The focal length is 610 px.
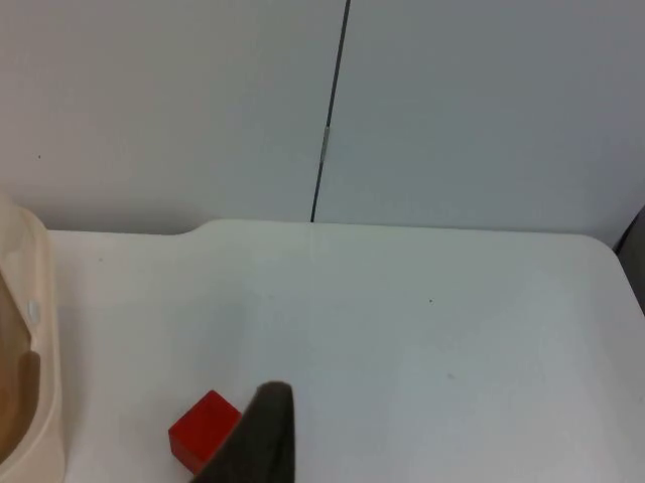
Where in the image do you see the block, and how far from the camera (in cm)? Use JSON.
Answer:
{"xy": [205, 430], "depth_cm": 49.9}

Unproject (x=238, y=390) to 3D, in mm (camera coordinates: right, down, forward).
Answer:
(-78, 124, 579)

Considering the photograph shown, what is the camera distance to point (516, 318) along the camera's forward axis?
0.68 m

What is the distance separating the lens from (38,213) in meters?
0.70

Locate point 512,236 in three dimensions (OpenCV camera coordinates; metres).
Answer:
(0.235, -0.027, 0.760)

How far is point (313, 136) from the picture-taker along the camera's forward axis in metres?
0.63

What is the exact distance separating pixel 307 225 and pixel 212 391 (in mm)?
268

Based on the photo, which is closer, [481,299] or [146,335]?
[146,335]

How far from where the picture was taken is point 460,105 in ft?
2.02

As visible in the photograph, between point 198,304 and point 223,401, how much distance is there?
148 millimetres

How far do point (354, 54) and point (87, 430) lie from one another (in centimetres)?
41.0

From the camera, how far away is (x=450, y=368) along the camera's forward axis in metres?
0.62

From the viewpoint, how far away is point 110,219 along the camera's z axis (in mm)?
710

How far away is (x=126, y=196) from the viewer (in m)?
0.68

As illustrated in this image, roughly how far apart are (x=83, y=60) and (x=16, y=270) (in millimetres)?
215

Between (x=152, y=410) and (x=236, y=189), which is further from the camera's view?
(x=236, y=189)

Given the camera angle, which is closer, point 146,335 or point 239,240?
point 146,335

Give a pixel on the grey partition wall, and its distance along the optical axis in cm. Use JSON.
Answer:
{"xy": [483, 101], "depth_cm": 61.3}

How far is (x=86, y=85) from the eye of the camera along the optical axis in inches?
22.52
